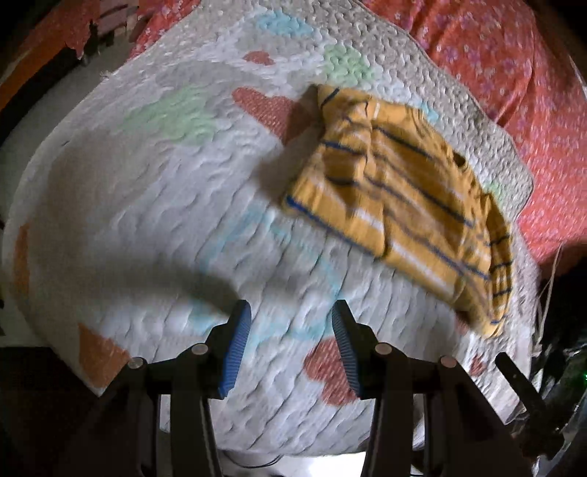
<question>what depth is the surface at (x=451, y=349) at
Use m.</question>
<answer>About 0.176 m.</answer>
<question>How far away does the surface at (x=248, y=212) sit from the point where this was shot, in m?</question>
<answer>It's roughly 0.147 m from the lens.</answer>
<question>Please tell me the depth of the surface at (x=210, y=230) as seen from the camera. Use m.</question>
<answer>The camera is 0.135 m from the surface at (x=210, y=230).</answer>
